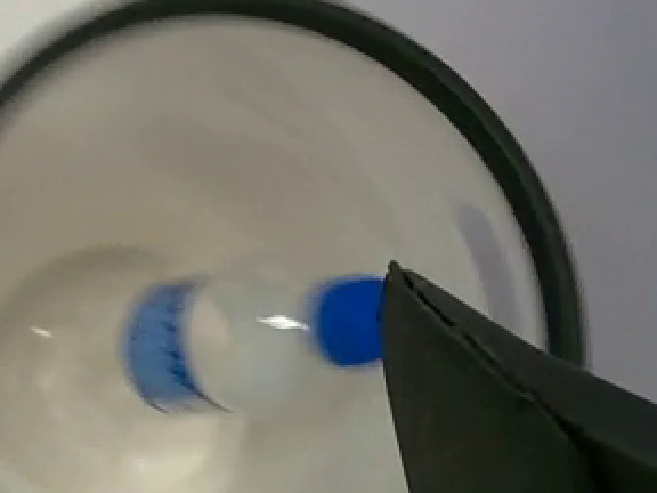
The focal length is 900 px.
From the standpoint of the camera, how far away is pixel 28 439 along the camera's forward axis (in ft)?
1.37

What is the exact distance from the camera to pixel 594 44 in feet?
1.10

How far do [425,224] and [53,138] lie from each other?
0.14 meters

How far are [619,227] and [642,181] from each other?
0.073 ft

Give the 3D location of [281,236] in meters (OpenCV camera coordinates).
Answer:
(-0.021, -0.005, 0.387)

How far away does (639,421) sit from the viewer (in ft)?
0.30

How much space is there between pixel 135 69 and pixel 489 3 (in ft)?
0.54

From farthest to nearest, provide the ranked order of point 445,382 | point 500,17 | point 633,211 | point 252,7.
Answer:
1. point 500,17
2. point 633,211
3. point 252,7
4. point 445,382

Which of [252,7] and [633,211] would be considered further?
[633,211]

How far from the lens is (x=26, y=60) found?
0.804 ft

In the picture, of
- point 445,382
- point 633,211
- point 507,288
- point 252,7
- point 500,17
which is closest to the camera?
point 445,382

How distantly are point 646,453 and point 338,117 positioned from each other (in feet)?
0.84

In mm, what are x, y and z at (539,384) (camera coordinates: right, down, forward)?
(22, 14, 101)

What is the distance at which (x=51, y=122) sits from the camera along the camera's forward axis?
26.3cm

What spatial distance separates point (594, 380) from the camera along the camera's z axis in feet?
0.34

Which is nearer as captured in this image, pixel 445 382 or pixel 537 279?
pixel 445 382

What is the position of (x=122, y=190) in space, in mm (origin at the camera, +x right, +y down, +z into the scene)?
(-84, -23, 357)

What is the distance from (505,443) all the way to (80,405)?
0.37 meters

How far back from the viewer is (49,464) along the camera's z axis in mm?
418

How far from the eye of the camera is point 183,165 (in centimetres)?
35.2

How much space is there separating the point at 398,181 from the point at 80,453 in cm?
21.0

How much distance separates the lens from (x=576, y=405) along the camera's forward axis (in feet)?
0.31

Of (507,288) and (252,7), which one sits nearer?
(252,7)
